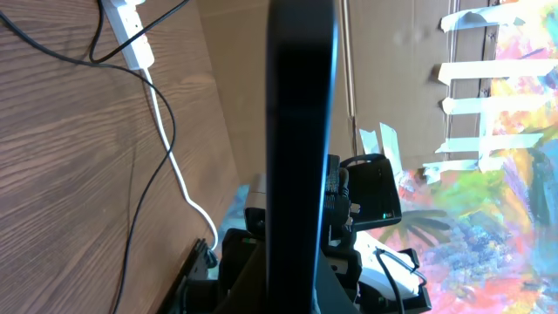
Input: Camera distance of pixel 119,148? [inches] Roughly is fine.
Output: It's roughly 19 inches from the lens.
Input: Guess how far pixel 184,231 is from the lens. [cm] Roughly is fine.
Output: I'd estimate 64 centimeters.
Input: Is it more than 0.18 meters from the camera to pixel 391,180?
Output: yep
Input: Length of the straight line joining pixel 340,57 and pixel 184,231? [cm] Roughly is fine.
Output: My estimate is 67 centimeters.
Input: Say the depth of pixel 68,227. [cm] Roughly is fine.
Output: Estimated at 36 centimeters.
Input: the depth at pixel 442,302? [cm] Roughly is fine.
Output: The depth is 125 centimeters.
